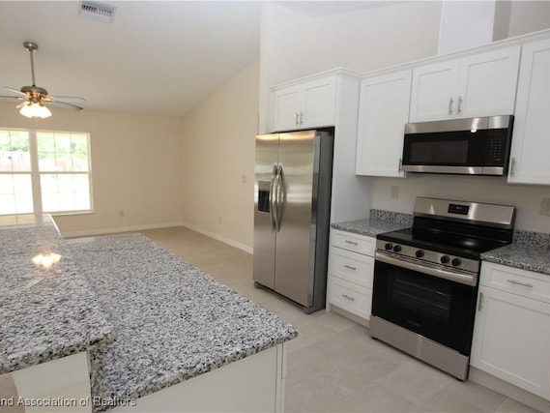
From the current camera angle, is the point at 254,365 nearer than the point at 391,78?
Yes

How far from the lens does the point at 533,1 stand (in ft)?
7.65

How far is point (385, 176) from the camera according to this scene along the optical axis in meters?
3.03

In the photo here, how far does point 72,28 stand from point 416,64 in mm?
3458

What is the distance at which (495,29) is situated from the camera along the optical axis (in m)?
2.34

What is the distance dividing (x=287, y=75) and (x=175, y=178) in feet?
13.8

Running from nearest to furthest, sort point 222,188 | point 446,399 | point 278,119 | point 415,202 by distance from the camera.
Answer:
point 446,399 → point 415,202 → point 278,119 → point 222,188

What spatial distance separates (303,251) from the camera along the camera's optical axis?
311 cm

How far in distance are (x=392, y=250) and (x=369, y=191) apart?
97 cm

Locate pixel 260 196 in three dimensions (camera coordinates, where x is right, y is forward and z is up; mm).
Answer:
(-158, 3508, 105)

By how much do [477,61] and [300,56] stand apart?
2.00 metres

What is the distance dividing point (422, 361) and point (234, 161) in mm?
3961

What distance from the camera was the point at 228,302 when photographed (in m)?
1.14

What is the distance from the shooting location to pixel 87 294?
816 millimetres

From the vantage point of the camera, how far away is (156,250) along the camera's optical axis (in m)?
1.77

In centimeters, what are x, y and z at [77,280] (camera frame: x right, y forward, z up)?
(-56, 91, -21)

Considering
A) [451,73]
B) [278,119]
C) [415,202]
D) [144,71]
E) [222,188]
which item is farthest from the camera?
[222,188]

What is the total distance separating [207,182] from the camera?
625 centimetres

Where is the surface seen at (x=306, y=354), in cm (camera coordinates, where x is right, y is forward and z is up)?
(24, 247, -112)

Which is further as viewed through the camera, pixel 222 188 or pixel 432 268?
pixel 222 188

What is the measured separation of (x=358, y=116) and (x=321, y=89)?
0.43m

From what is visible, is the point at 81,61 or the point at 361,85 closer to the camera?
the point at 361,85

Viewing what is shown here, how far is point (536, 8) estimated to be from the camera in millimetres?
2318
